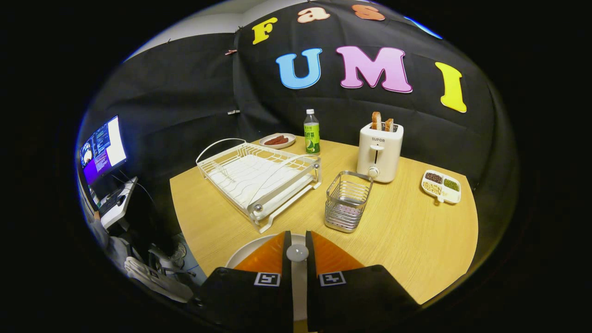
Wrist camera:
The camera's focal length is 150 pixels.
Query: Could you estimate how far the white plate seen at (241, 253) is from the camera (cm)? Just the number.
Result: 20.4
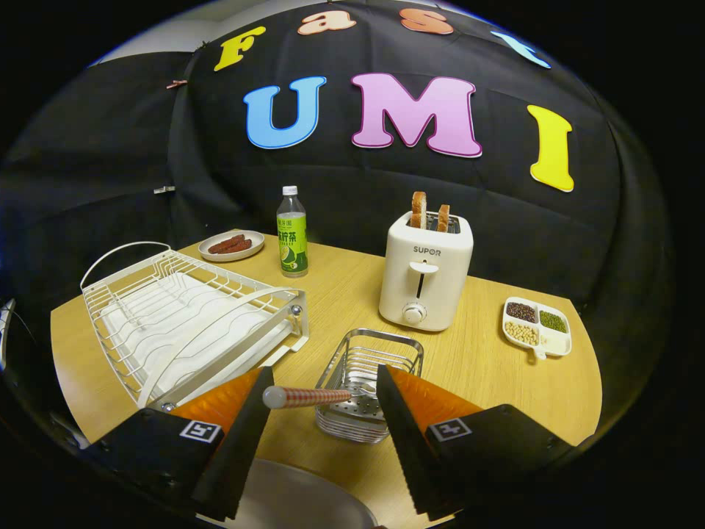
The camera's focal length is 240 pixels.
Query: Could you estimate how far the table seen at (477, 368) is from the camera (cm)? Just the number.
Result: 26.2
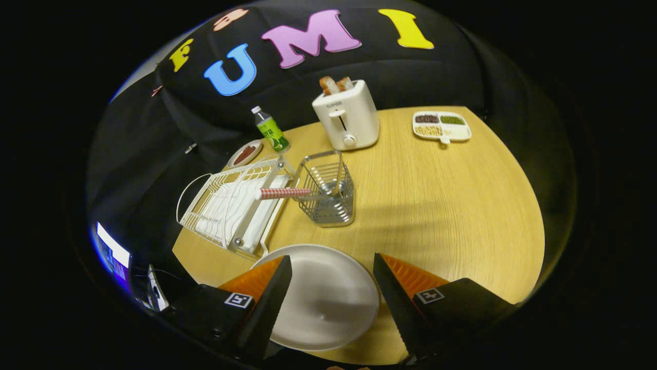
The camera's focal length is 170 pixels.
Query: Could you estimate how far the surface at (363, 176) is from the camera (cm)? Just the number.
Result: 32.9
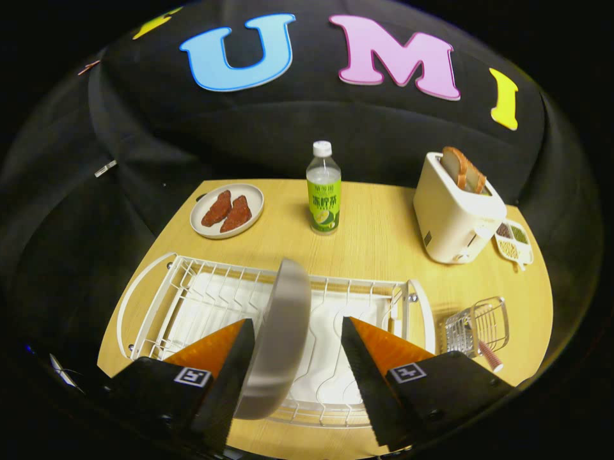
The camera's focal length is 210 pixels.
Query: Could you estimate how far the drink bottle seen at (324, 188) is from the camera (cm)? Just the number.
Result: 33.2
